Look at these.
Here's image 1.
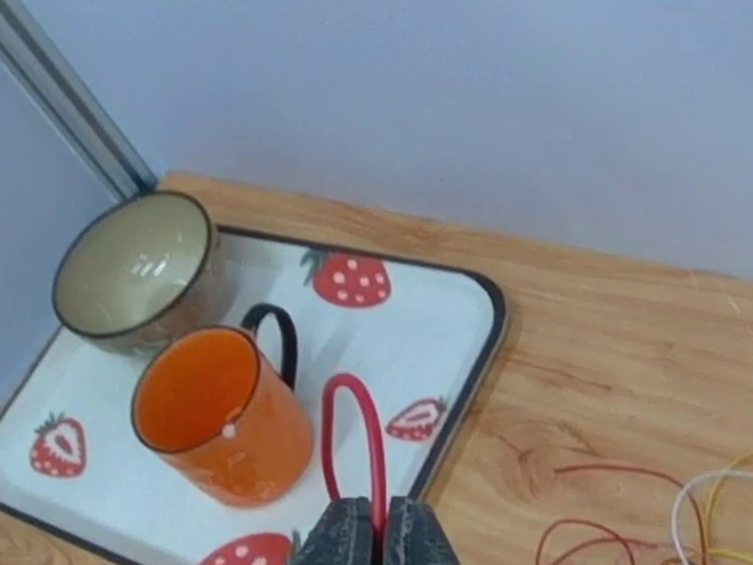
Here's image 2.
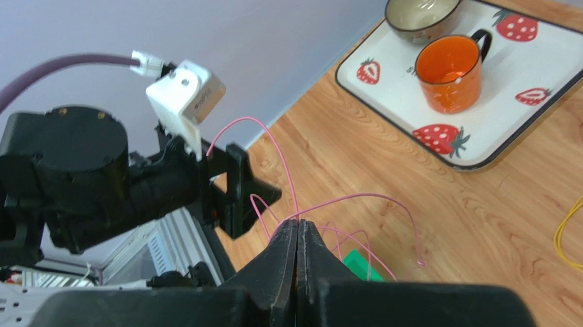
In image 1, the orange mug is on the left.
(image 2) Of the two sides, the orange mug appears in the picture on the right.
